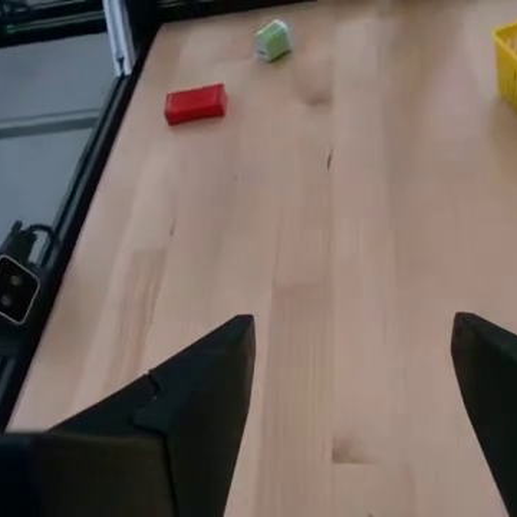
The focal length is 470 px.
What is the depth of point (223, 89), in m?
0.489
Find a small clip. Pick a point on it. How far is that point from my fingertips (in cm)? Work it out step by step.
Where the fingertips would meet: at (361, 336), depth ≈ 10.9 cm
Small clip: at (275, 40), depth ≈ 51.1 cm
Forward = object depth − fingertip depth = 51.1 − 10.9 = 40.2 cm
Right of the fingertips ≈ -5.6 cm
Down from the fingertips ≈ -25.6 cm
Total distance = √(forward² + right² + down²) = √(40.2² + (-5.6)² + (-25.6)²) = 48.0 cm
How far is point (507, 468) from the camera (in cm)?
8.3
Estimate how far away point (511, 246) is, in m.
0.344
